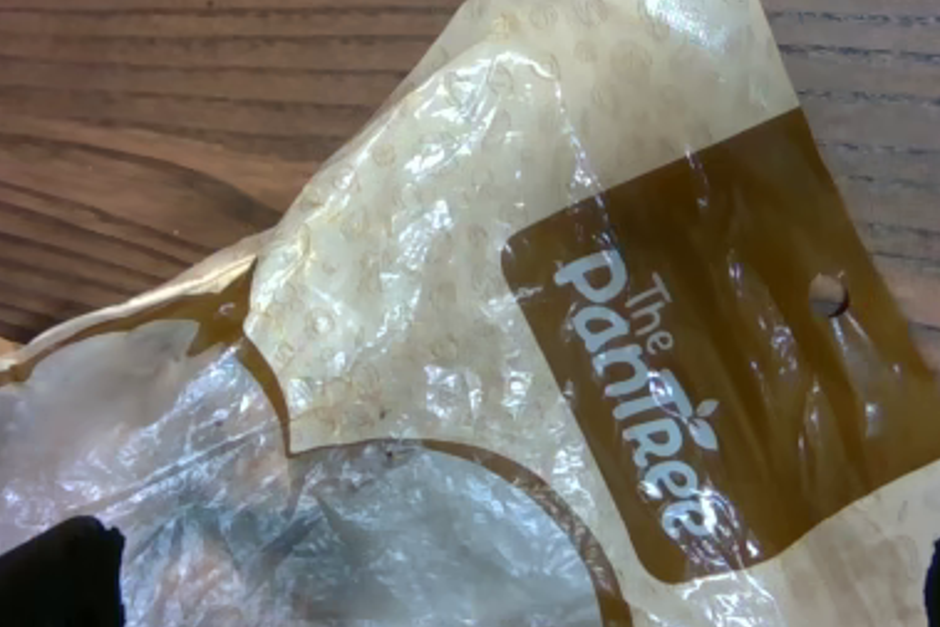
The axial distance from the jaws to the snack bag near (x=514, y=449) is 2.1 in.
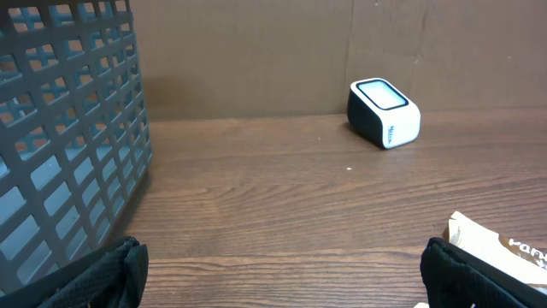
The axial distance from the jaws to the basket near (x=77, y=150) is 5.3 in.
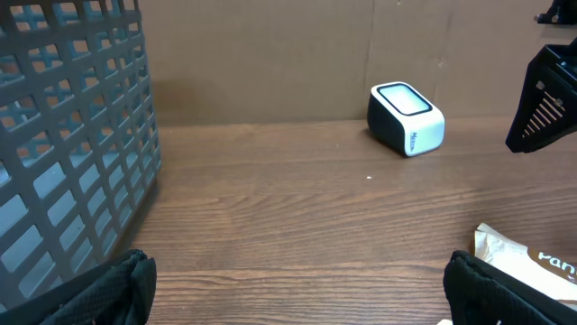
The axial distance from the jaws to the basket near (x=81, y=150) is 5.4 in.
